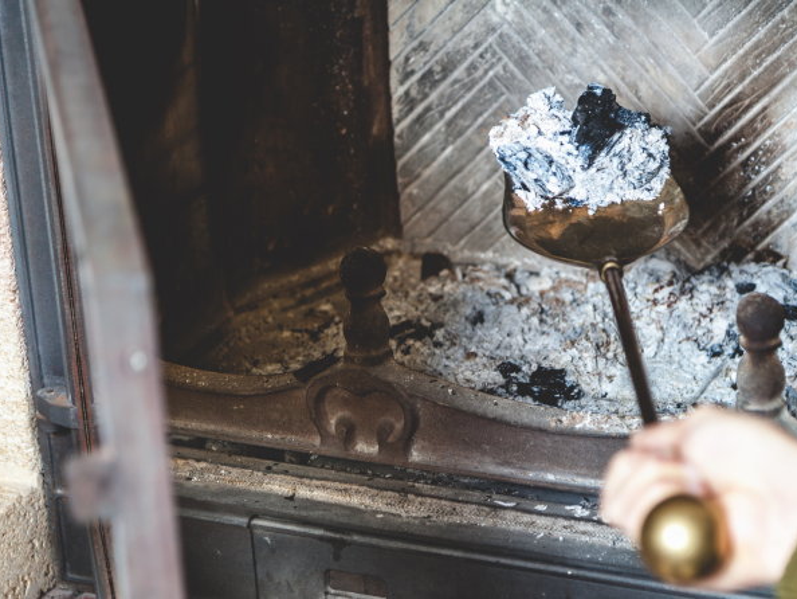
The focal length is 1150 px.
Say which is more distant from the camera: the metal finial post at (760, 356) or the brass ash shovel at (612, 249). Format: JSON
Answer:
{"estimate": "brass ash shovel"}
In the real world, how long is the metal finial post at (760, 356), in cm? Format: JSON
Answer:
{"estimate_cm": 6.3}
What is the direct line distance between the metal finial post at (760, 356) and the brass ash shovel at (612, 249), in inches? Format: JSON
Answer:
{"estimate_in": 5.8}
